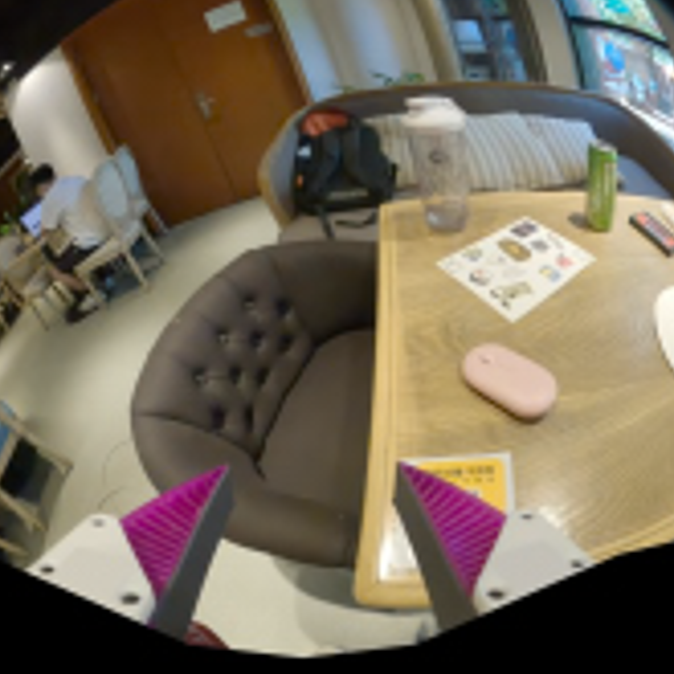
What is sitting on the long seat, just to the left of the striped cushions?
A black backpack
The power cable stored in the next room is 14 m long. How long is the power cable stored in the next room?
The power cable is 14 m long.
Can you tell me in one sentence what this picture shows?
A two-fingered gripper is held in front of a wooden table and a dark tufted armchair in a café-like room.
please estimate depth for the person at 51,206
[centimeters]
Around 168.3 cm.
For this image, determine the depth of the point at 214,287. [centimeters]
Approximately 66.4 cm.
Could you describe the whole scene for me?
A wooden table on the right holds a clear bottle with a white lid, a green can, some printed sheets and a rounded pink object, with a dark armchair tucked beside it. Behind are a curved sofa with striped cushions, a brown wooden door and windows, while someone sits at another table on the left. Gripper fingers with magenta ridged pads reach in from the bottom.
